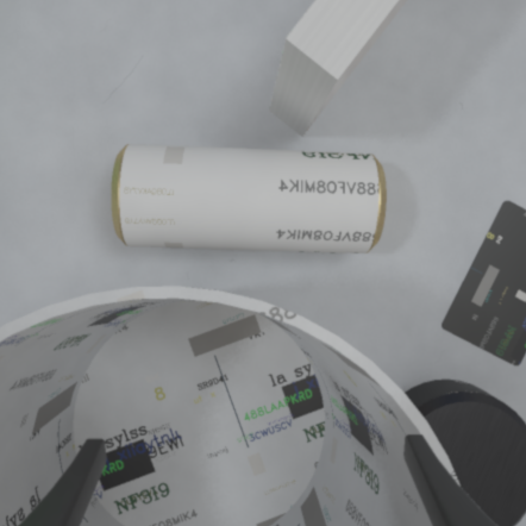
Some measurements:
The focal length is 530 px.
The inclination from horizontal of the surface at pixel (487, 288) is 0 degrees.
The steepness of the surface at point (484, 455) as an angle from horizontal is 0 degrees.
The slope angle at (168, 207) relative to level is 16 degrees.
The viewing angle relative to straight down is 3 degrees.
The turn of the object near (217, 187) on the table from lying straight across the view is 2 degrees.
